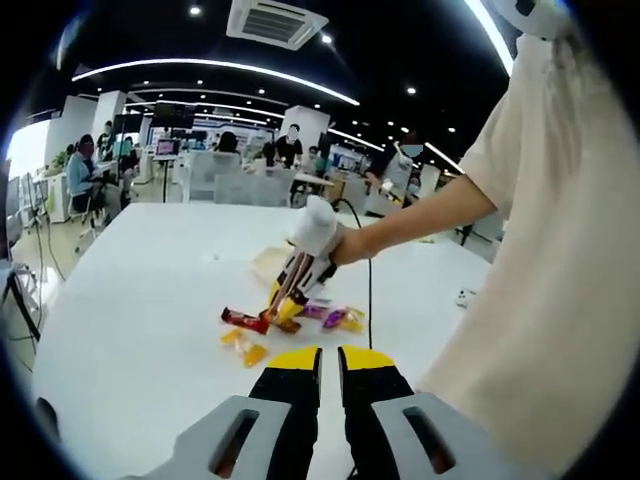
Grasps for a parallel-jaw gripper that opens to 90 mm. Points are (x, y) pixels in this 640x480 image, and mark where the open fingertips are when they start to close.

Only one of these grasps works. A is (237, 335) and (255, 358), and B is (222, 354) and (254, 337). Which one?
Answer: B

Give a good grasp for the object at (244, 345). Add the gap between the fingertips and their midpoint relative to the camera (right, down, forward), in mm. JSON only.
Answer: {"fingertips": [[233, 356], [256, 338]], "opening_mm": 61, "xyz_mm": [-139, 174, 322]}

